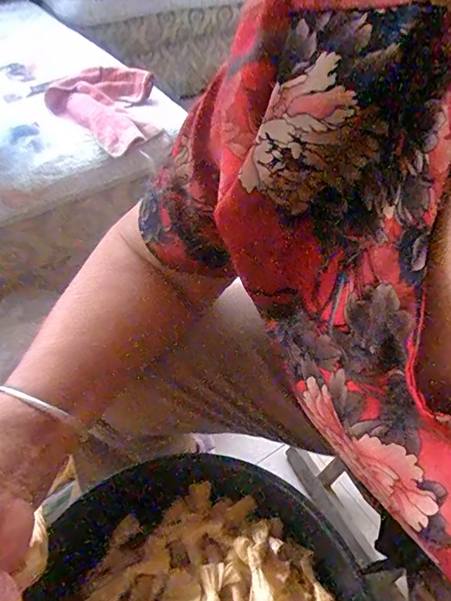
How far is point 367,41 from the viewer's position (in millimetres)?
168

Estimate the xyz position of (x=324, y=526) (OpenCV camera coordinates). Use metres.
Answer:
(0.096, 0.220, 0.421)

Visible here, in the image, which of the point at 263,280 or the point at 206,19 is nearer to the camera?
the point at 263,280

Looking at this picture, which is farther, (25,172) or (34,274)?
(34,274)

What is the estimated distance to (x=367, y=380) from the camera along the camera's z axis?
22.5 centimetres

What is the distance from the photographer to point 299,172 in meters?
0.198

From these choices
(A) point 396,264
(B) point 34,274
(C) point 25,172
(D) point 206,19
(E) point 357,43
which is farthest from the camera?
(D) point 206,19

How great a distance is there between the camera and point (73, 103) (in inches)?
29.90

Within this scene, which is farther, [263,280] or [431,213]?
[263,280]

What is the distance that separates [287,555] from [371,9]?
1.413 feet

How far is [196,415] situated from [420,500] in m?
0.248

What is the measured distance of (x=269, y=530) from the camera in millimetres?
418

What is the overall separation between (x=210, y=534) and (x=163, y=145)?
2.013 feet

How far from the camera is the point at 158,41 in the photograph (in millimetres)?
1538

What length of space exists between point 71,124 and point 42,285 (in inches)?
11.61

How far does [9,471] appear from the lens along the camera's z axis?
0.748 feet

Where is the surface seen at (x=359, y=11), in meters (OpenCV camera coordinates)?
(0.052, -0.112, 0.167)

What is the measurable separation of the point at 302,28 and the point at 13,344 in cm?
65.7

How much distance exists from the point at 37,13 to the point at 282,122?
1493mm

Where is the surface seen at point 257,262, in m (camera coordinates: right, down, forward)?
(0.019, -0.023, 0.255)

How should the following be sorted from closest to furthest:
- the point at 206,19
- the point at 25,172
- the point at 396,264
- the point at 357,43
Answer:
the point at 357,43, the point at 396,264, the point at 25,172, the point at 206,19

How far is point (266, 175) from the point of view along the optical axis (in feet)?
0.666

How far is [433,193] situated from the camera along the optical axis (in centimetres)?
17.4
